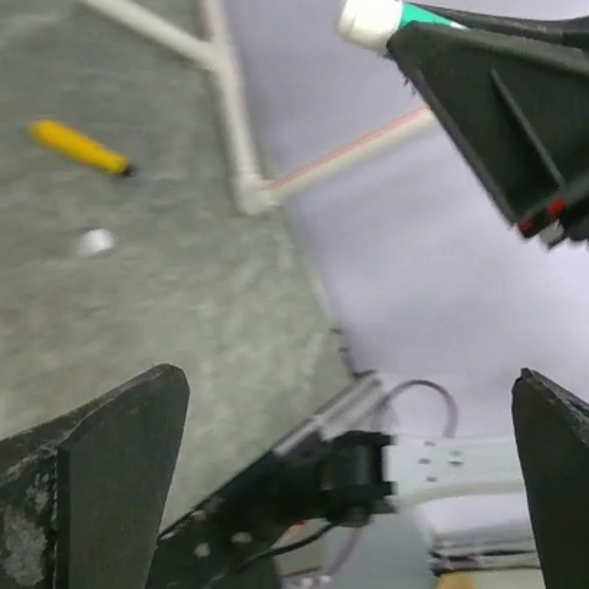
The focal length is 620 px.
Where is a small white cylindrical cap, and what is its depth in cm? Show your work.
Pixel: (368, 22)
Opposite edges: (342, 9), (396, 30)
Apparent span = √((396 - 342)² + (30 - 9)²) = 58 px
Physical span ≈ 1.9 cm
Depth = focal length · physical span / apparent span = 620 · 1.9 / 58 = 20.3 cm
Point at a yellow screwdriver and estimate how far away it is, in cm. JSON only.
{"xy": [55, 135], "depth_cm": 54.7}
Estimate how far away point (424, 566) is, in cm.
90.9
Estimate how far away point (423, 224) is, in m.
0.855
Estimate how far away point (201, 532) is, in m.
0.576
